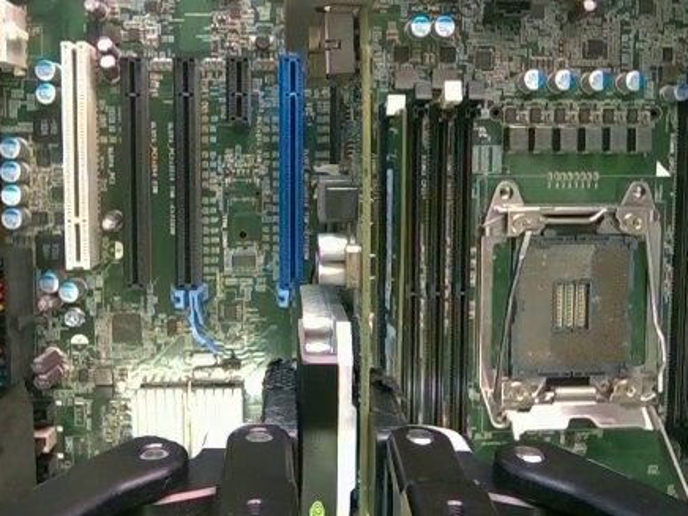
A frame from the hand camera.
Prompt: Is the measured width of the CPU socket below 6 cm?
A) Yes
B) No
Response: B)

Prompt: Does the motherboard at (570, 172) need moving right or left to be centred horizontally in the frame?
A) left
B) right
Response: A)

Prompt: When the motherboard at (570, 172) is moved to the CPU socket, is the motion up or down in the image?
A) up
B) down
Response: B)

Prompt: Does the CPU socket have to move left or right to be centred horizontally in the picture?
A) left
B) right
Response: A)

